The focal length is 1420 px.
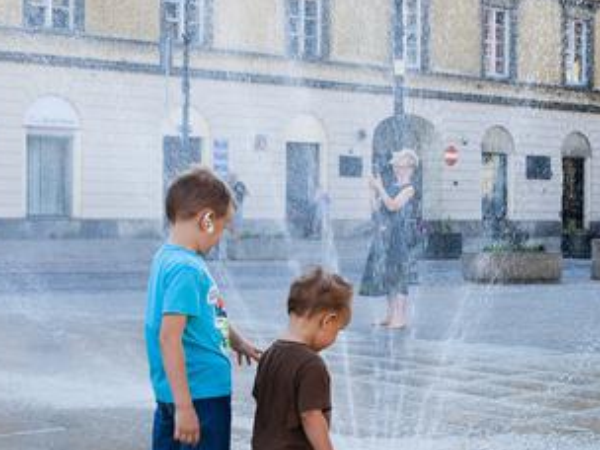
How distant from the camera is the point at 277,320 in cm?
1542

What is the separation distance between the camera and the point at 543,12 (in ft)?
142

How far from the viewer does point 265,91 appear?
36500 millimetres

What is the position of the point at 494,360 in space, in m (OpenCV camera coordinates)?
(1.57, 1.10, 11.40)

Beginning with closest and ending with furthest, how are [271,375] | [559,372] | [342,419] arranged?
[271,375] < [342,419] < [559,372]

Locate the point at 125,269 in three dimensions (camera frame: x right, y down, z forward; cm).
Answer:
(-343, 88, 2816)

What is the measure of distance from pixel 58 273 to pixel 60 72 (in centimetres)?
775

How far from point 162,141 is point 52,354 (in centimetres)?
2330

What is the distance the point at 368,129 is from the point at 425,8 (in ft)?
13.4

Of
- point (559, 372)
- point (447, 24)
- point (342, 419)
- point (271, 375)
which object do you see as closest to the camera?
point (271, 375)

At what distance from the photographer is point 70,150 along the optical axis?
33368 mm

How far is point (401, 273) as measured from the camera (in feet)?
46.6

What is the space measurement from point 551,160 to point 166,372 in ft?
133

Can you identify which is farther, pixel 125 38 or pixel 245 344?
pixel 125 38

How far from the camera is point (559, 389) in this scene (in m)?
9.61

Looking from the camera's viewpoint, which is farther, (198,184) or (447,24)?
(447,24)

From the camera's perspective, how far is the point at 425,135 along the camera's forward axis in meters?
40.5

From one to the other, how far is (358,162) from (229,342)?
3385 cm

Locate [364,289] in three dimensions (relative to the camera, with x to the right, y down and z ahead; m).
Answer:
(0.79, 0.79, 17.48)

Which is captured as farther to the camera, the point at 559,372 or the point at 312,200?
the point at 312,200

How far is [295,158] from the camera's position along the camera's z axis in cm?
3748

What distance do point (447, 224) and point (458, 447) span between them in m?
30.3

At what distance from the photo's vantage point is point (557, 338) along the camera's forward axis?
13253 mm
